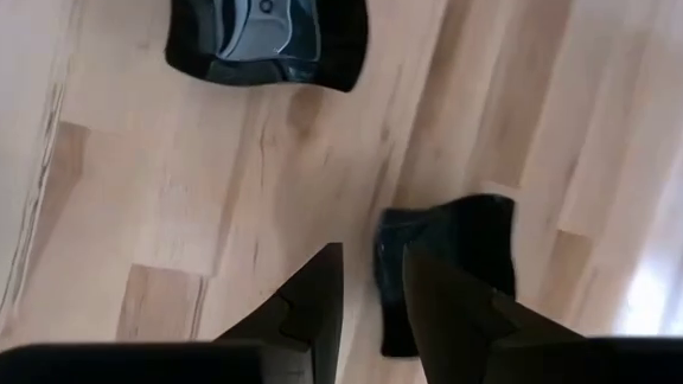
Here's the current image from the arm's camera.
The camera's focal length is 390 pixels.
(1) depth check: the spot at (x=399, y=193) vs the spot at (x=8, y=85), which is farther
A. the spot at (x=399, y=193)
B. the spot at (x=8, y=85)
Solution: A
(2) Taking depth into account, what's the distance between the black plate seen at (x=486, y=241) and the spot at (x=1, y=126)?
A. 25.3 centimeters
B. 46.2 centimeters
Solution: A
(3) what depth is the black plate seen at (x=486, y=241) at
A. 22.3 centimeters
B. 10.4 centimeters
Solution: A
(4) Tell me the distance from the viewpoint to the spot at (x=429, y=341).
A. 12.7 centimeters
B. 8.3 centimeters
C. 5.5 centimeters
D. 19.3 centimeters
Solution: B
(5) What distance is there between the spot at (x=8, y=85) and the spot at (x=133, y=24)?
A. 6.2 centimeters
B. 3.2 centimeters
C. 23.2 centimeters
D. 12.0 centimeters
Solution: A
